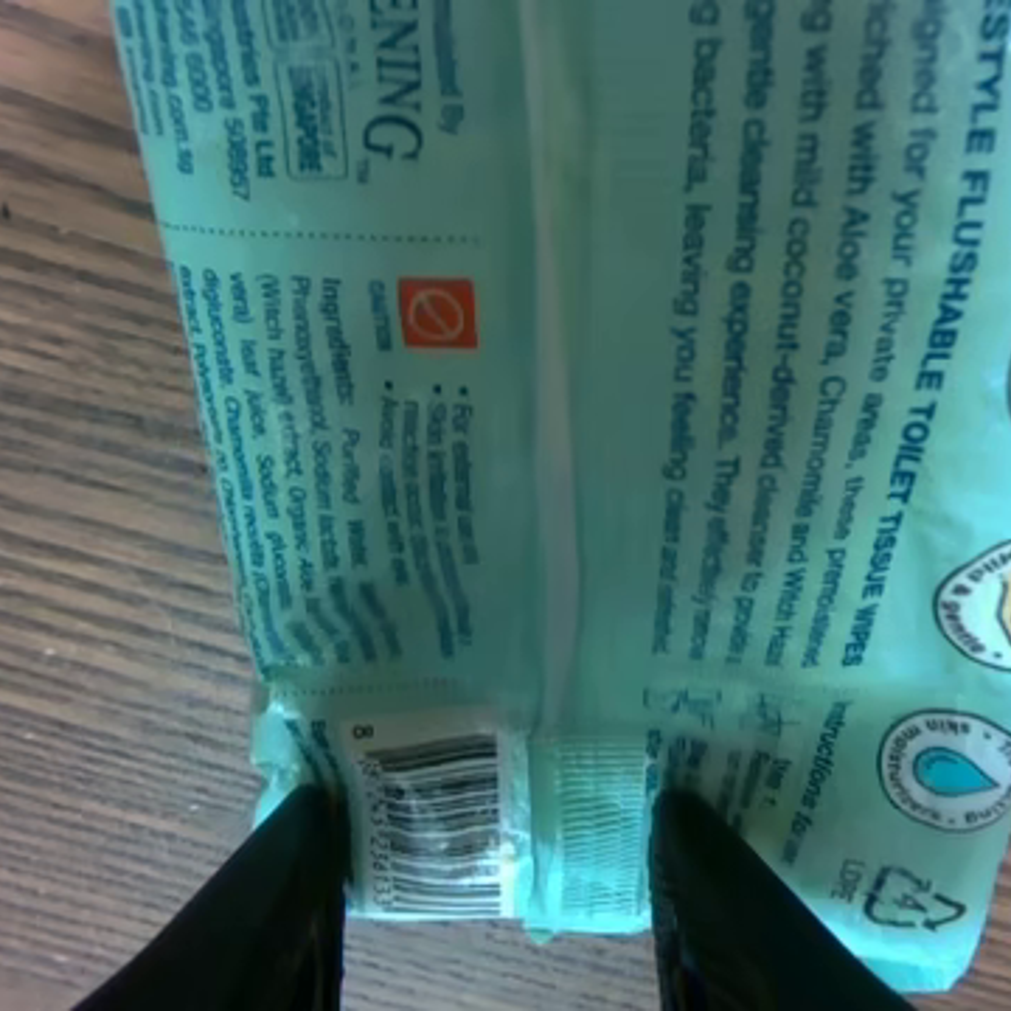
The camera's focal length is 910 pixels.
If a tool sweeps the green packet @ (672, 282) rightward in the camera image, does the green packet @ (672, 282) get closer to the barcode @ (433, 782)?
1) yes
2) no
2
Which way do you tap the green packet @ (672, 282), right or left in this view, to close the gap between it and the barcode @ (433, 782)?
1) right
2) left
2
